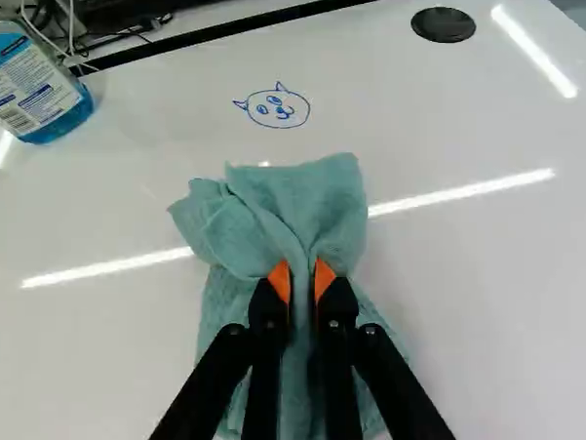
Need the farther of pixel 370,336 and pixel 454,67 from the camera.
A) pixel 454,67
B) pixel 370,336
A
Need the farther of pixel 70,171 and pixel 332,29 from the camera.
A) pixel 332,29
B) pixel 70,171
A
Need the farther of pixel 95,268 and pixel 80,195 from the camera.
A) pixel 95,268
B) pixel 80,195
B
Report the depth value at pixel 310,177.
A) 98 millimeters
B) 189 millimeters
B
